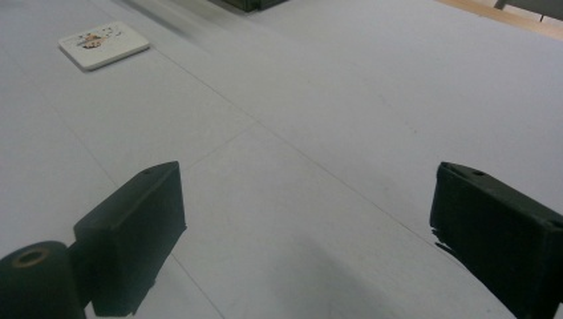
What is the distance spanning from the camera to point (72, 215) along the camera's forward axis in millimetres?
148

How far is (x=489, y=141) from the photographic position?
194mm

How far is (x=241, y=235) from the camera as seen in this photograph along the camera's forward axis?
14.5cm

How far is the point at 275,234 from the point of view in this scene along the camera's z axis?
0.478 feet

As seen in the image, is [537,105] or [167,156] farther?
[537,105]

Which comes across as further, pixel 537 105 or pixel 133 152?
pixel 537 105

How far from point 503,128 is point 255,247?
0.19 m

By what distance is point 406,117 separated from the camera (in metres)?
0.21

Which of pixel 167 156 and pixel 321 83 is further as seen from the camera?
pixel 321 83

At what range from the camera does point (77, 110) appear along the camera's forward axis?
19.8cm

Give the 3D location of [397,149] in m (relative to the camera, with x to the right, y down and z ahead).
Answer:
(0.075, -0.006, 0.186)

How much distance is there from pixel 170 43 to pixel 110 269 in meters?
0.24

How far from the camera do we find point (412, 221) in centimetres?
15.3

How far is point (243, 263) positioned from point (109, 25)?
0.26 meters

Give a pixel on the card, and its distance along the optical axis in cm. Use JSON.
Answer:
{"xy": [104, 44], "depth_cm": 24.4}

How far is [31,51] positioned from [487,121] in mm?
369

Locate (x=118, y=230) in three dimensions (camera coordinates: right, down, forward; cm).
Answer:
(-3.4, 1.5, 6.0)

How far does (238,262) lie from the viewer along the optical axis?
0.14m
